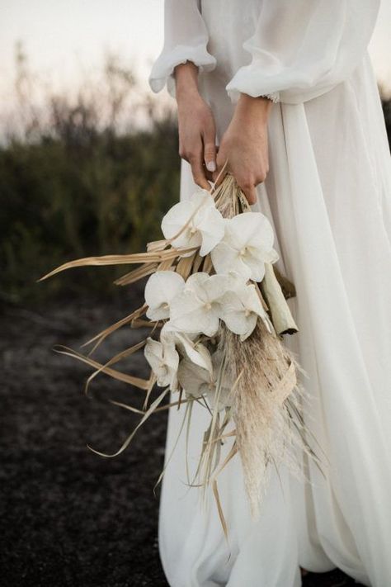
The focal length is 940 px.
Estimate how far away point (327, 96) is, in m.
1.505
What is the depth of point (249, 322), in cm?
133.5
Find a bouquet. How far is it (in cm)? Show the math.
Location: (215, 337)
Endpoints: (186, 201), (255, 515)
Apparent size = √((255 - 186)² + (515 - 201)²) = 321 px
Physical size ≈ 46.9 cm
Depth = focal length · physical size / apparent size = 940 · 46.9 / 321 = 137.3 cm
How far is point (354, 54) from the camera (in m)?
1.442
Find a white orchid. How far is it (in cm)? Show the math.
Location: (245, 246)
Endpoints: (227, 272), (262, 214)
Apparent size = √((262 - 227)² + (272 - 214)²) = 68 px
Physical size ≈ 10.0 cm
Depth = focal length · physical size / apparent size = 940 · 10.0 / 68 = 138.2 cm
